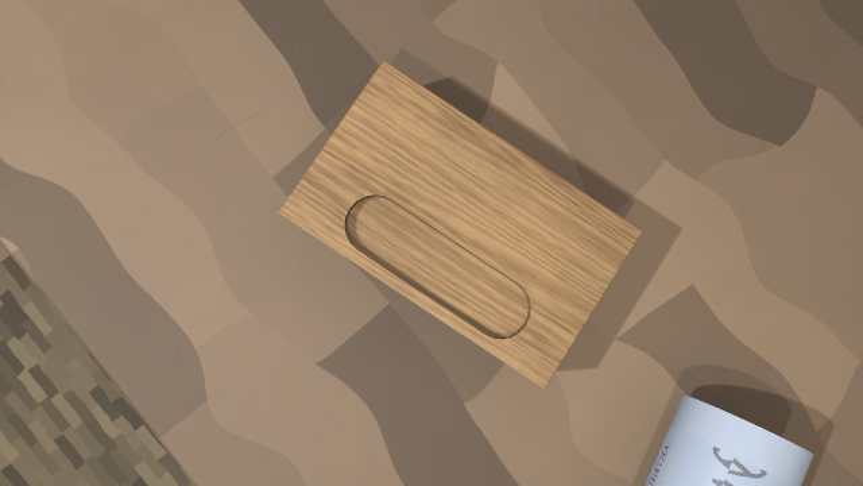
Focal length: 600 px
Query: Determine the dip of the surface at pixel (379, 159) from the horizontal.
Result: 0 deg.
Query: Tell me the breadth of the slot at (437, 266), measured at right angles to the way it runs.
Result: 1.0 inches.
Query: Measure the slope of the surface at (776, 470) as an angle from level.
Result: 5 deg.
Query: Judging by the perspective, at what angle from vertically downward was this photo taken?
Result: 5 deg.
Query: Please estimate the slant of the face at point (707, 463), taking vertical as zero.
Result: 44 deg.
